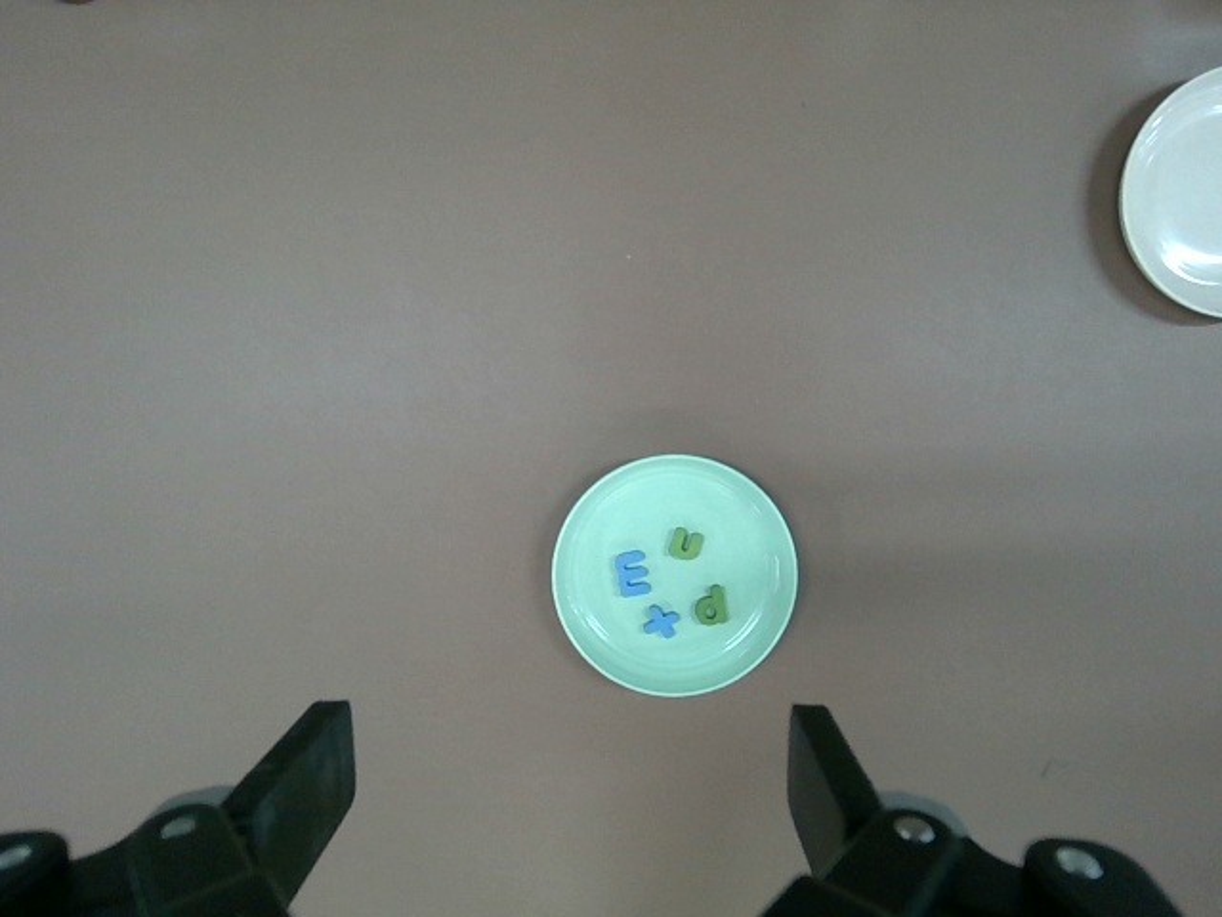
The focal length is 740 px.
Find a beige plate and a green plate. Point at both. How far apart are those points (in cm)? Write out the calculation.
Beige plate: at (1177, 193), depth ~ 59.4 cm
Green plate: at (673, 574), depth ~ 62.4 cm
Difference in the image plane ~ 51.2 cm
Depth difference = 62.4 - 59.4 = 3.0 cm
Distance = sqrt(difference in the image plane**2 + depth difference**2) = sqrt(51.2**2 + 3.0**2) = 51.3 cm
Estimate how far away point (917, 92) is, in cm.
60.4
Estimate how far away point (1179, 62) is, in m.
0.60
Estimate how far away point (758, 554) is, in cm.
62.1
